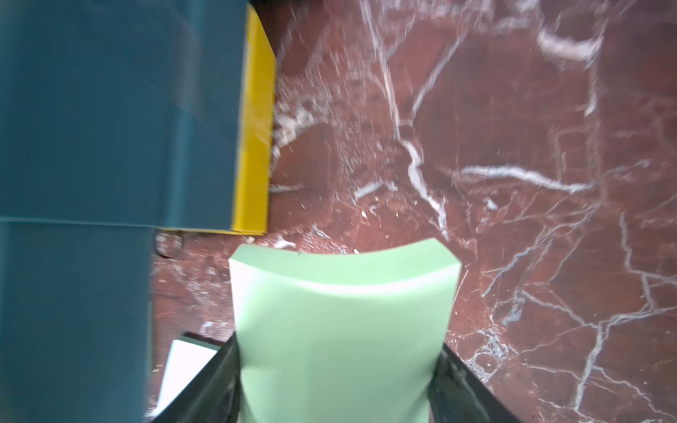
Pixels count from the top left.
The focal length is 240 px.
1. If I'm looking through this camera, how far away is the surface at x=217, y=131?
about 179 mm
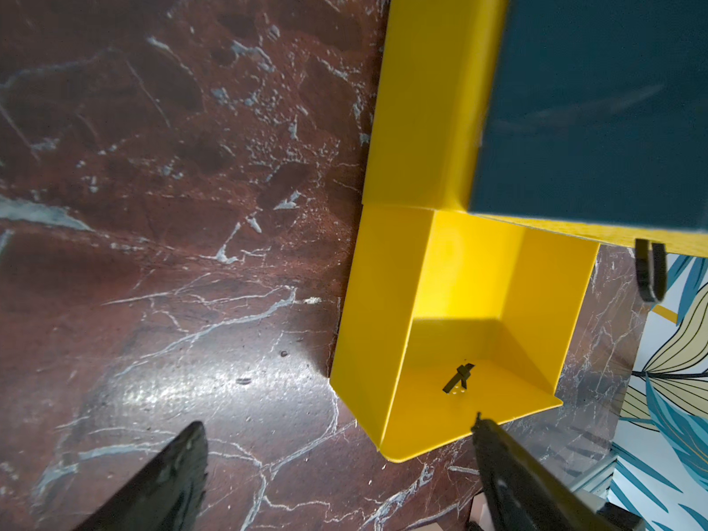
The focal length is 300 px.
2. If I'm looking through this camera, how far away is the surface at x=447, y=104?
about 126 mm
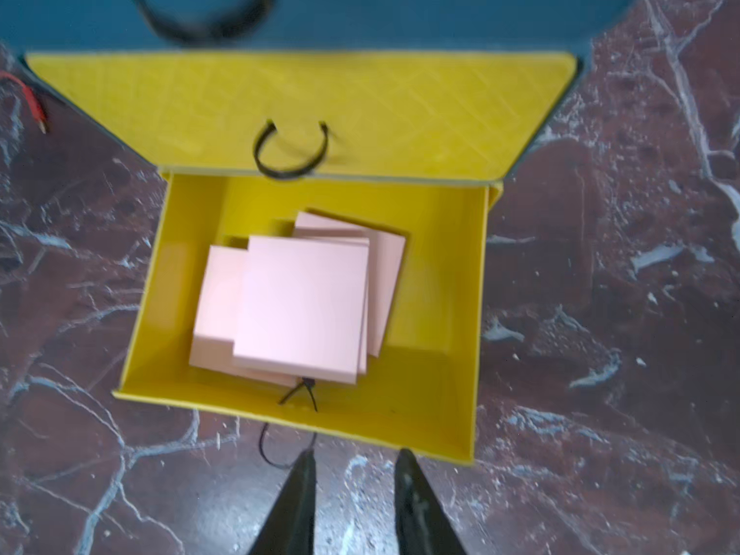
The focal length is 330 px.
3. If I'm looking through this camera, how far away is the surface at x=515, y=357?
about 222 mm
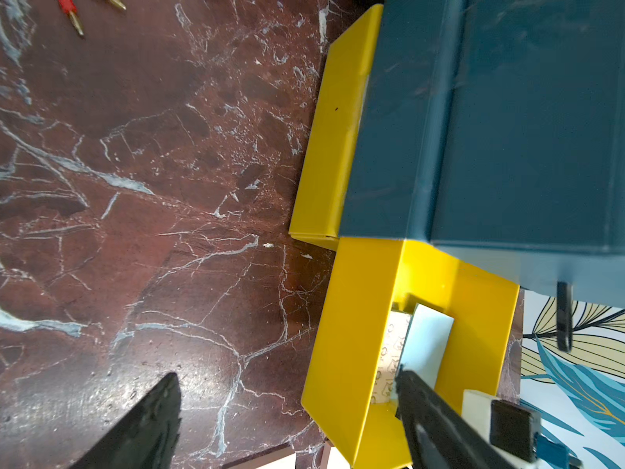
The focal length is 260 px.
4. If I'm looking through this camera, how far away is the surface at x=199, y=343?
about 222 mm
